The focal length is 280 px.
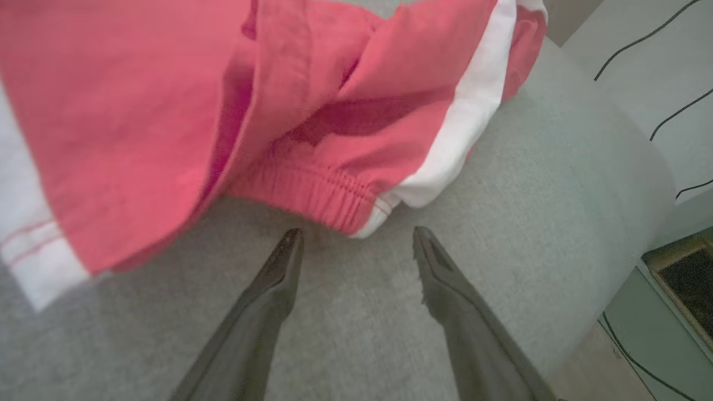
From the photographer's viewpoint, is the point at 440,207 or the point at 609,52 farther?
the point at 609,52

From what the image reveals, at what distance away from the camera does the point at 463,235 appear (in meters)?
0.164

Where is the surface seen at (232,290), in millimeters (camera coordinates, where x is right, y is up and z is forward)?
(-47, -34, 103)

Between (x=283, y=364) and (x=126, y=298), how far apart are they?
5.8 centimetres

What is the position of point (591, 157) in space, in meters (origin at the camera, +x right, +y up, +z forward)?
(0.254, 0.046, 0.293)

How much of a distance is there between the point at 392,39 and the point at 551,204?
0.625ft

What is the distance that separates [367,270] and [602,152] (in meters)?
0.347

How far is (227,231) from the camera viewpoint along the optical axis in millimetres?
112

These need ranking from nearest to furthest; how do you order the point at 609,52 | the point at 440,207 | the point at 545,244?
1. the point at 440,207
2. the point at 545,244
3. the point at 609,52

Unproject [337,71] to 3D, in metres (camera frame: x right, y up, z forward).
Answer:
(-0.007, 0.047, 0.102)

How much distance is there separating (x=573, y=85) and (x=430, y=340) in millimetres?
457

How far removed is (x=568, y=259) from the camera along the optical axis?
7.97 inches

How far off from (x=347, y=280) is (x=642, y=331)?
926 millimetres

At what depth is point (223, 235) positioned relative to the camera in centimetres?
11.0

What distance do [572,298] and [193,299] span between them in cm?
23.2

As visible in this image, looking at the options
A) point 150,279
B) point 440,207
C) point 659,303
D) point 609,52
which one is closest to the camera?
point 150,279

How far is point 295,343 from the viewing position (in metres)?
0.104

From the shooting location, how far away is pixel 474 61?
0.558 ft

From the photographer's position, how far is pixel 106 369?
79mm

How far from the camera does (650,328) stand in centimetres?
62.8

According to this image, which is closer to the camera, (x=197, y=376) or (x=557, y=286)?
(x=197, y=376)

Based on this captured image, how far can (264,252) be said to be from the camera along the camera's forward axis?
0.373ft

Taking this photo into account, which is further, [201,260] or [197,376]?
[201,260]
